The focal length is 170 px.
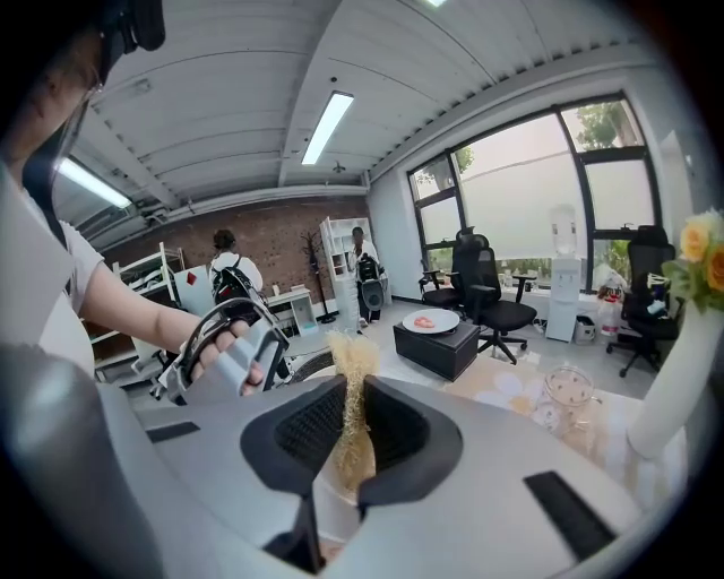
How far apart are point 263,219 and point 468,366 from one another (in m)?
3.48

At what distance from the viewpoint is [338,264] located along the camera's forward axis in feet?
11.28

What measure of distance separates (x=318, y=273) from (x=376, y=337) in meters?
1.72

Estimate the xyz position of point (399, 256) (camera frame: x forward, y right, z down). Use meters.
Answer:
(3.331, 0.862, -0.738)

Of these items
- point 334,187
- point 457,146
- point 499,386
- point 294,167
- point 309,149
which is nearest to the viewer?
point 499,386

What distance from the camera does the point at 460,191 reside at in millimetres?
2189

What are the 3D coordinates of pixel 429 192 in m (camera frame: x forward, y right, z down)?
(2.690, 1.305, -1.809)

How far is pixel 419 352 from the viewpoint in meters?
0.42

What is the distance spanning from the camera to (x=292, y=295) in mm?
2706

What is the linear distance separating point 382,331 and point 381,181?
9.590ft

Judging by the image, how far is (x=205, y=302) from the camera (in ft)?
7.16

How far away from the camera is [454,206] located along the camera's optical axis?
239.9cm

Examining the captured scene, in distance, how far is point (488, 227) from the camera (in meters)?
2.04

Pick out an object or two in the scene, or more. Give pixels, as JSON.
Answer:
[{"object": "scrubber", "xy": [353, 372]}]

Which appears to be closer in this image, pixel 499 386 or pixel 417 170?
pixel 499 386

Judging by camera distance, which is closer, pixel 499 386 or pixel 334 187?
pixel 499 386

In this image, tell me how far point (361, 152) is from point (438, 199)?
5.112 ft

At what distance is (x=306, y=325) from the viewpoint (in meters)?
2.97
